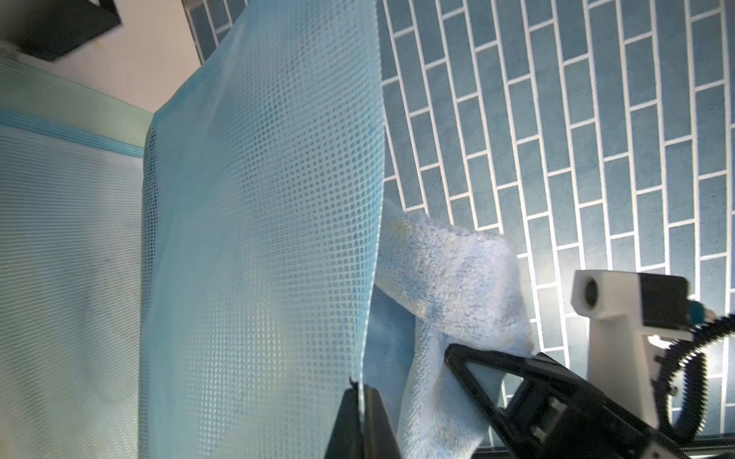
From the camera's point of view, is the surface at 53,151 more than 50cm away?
no

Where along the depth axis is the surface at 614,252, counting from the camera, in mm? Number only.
462

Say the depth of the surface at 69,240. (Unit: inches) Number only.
8.8

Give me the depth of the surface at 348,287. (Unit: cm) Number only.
9.8

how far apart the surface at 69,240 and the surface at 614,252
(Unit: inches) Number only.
29.6

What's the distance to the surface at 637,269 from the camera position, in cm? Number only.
46.2

